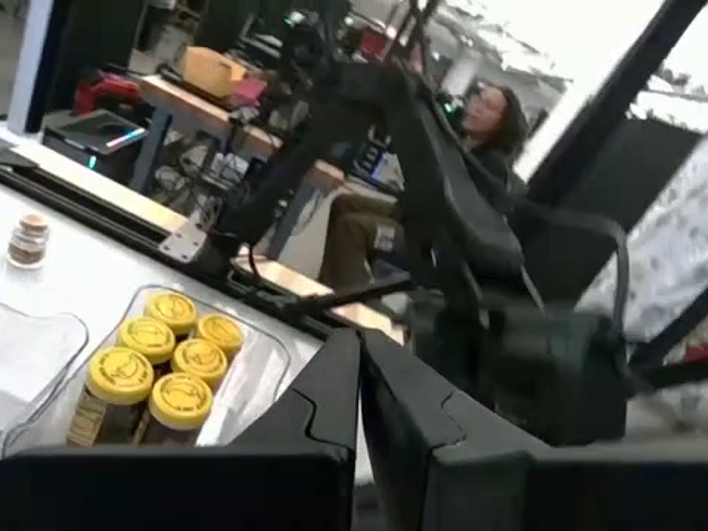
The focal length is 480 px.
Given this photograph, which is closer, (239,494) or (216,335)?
(239,494)

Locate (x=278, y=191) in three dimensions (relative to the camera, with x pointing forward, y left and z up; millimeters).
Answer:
(624, 101, 98)

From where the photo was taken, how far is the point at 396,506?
0.248ft

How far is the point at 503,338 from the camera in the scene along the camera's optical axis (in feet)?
0.952

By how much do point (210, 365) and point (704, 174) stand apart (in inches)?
135.18

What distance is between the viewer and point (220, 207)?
698mm

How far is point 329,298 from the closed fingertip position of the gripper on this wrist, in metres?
0.630

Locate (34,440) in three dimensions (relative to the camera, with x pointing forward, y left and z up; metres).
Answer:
(0.389, 0.277, -0.152)

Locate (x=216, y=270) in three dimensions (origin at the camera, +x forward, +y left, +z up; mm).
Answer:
(724, 214, -8)

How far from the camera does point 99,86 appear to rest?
10.185 ft

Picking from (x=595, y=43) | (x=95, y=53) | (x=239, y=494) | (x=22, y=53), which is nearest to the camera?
(x=239, y=494)

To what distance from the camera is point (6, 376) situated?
0.425 m

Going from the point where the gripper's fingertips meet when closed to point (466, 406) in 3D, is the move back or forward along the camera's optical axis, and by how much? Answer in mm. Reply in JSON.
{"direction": "back", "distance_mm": 40}

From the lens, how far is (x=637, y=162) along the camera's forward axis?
3145 millimetres

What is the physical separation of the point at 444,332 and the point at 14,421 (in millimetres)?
377

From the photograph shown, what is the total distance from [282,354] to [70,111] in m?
3.267

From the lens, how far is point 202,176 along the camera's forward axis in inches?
109.94

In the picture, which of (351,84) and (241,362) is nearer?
(351,84)

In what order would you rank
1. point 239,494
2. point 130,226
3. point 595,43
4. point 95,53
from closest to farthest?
point 239,494, point 130,226, point 95,53, point 595,43

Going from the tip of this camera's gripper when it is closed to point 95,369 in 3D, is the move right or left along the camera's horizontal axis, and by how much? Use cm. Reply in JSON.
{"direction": "left", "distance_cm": 19.9}

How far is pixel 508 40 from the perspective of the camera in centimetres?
430.2

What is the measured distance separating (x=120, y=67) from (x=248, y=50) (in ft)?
3.652

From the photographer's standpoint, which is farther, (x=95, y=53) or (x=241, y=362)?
(x=95, y=53)

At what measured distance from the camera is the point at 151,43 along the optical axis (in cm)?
479.8

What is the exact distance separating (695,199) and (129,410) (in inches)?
135.14

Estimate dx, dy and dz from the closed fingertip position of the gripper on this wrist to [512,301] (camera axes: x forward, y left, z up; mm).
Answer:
(205, -100, -3)

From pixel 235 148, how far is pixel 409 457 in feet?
5.930
